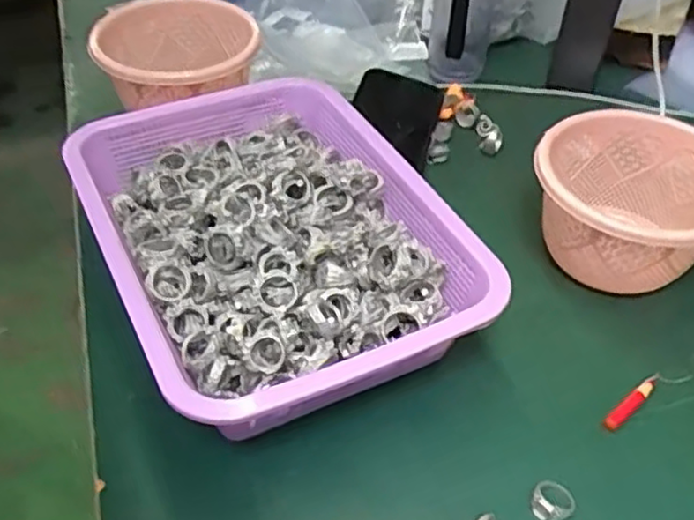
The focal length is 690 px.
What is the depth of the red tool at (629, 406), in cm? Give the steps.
Edge pixels: (605, 428), (656, 378)
Physical span across the view ~ 4.8 cm
Apparent span = sqrt((656 - 605)**2 + (428 - 378)**2) = 71 px
Distance from the camera = focal length * physical span / apparent span = 690 * 4.8 / 71 = 46.6 cm
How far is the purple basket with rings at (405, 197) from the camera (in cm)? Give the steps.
Edge pixels: (155, 382), (485, 244)
Physical span across the view ~ 25.9 cm
Apparent span = sqrt((485 - 155)**2 + (382 - 244)**2) = 358 px
Distance from the camera = focal length * physical span / apparent span = 690 * 25.9 / 358 = 49.9 cm
